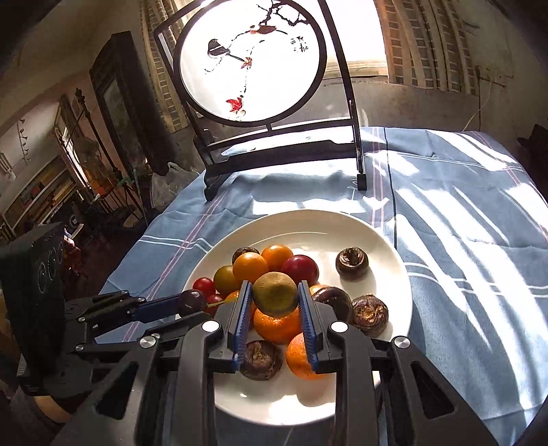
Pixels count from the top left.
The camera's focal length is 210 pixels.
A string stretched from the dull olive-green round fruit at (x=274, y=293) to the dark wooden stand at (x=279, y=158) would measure 37.5 cm.
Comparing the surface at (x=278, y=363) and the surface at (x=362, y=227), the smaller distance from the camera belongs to the surface at (x=278, y=363).
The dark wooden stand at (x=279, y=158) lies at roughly 43.4 cm from the camera.
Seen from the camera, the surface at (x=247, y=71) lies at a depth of 31.2 cm.
